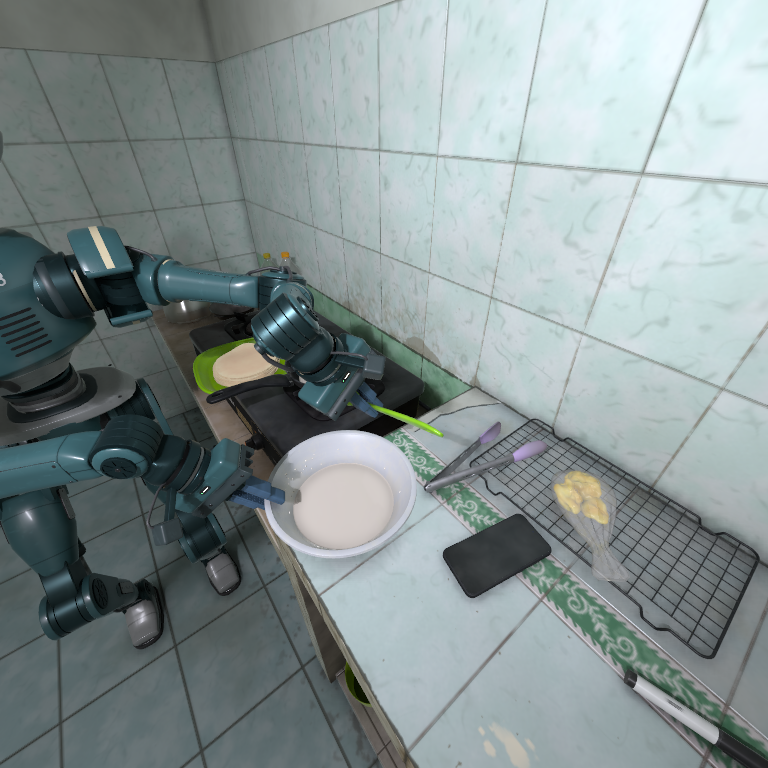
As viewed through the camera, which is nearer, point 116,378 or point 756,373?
point 756,373

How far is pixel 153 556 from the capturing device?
1.383 metres

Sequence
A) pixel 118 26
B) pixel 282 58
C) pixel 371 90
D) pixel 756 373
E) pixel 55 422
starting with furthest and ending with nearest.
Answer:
pixel 118 26 → pixel 282 58 → pixel 371 90 → pixel 55 422 → pixel 756 373

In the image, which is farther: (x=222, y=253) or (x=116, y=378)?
(x=222, y=253)

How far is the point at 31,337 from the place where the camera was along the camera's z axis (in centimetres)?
58.6

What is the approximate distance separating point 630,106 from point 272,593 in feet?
5.109

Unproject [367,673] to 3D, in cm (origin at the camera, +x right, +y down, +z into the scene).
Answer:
(-2.1, 36.2, 44.5)

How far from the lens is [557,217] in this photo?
23.82 inches

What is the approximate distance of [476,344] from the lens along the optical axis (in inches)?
33.97

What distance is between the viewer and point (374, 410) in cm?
56.1

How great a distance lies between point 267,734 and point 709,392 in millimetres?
1327

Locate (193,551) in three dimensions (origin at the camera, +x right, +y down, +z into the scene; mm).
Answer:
(-492, 432, 918)

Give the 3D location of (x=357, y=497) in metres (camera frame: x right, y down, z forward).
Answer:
(-0.045, 0.192, 0.602)

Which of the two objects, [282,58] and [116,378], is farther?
[282,58]

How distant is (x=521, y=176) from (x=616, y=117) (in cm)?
15.6

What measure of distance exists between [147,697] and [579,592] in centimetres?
127.2

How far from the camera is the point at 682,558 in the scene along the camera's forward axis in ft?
1.832

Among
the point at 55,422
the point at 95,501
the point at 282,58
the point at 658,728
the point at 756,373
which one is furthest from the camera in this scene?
the point at 95,501

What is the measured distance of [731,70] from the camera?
1.308 feet

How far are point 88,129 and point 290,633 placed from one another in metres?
1.932

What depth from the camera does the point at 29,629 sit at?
1.186 m

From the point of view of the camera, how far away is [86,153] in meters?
1.337

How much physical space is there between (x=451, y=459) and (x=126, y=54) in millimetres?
1802
